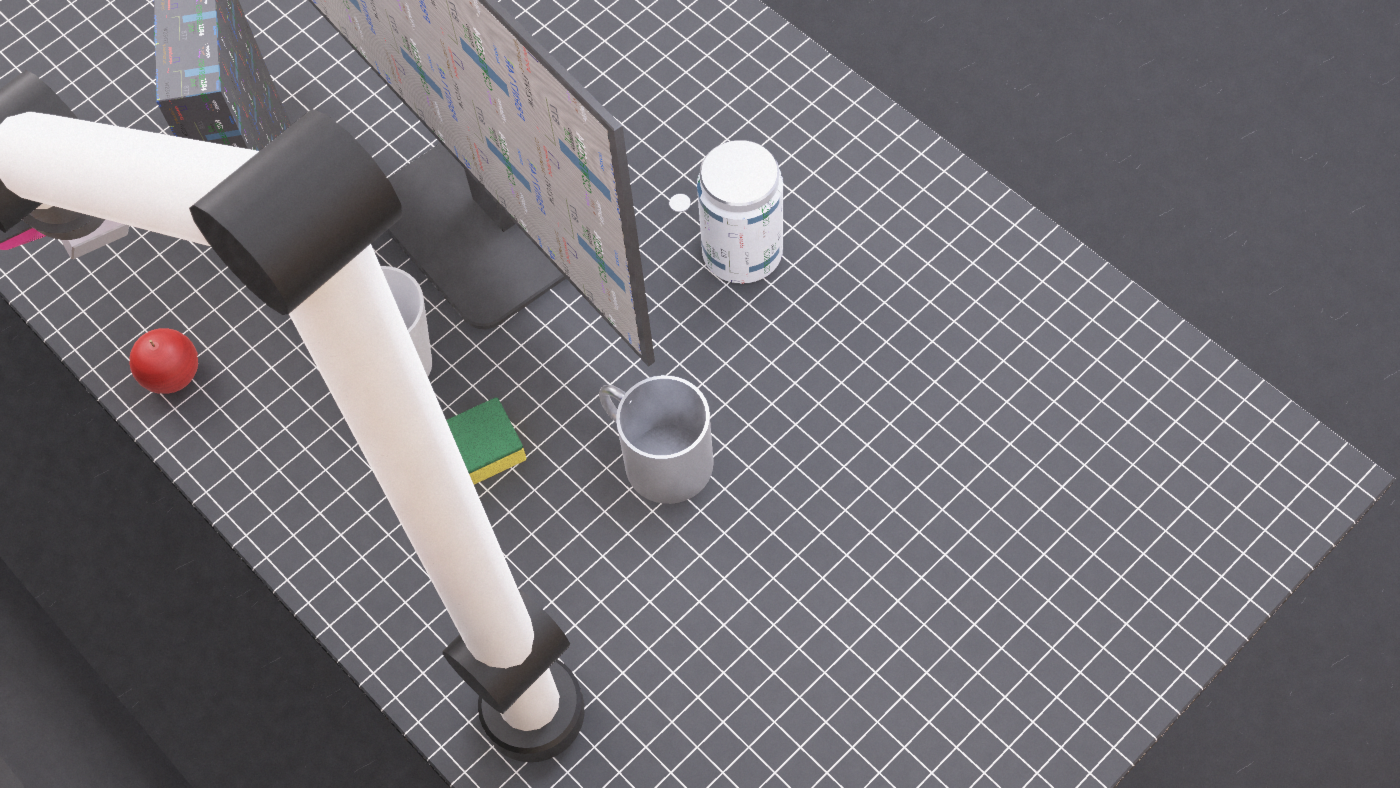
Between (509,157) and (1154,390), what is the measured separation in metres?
0.655

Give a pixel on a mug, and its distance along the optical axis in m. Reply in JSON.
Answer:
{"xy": [663, 431], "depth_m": 1.623}

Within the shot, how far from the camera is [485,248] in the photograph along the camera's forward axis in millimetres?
1724

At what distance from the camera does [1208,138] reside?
2664 mm

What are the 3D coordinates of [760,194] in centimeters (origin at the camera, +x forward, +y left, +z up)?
(158.2, -5.7, 18.8)

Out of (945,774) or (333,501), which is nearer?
(945,774)

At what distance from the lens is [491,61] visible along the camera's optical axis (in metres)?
1.375

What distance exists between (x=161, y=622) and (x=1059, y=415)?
53.48 inches

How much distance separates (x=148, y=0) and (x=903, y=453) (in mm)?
1012

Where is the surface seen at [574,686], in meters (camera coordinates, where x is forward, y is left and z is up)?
(1.475, 0.110, -0.256)

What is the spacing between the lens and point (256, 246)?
788mm

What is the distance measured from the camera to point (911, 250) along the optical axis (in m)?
1.712

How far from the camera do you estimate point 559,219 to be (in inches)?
58.81

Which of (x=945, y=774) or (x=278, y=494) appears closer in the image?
(x=945, y=774)

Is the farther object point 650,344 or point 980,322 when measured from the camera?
point 980,322

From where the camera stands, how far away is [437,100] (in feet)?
5.215

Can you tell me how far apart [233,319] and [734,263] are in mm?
513

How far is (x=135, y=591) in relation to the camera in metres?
2.380

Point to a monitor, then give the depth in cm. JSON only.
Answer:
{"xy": [508, 161], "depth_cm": 151.6}
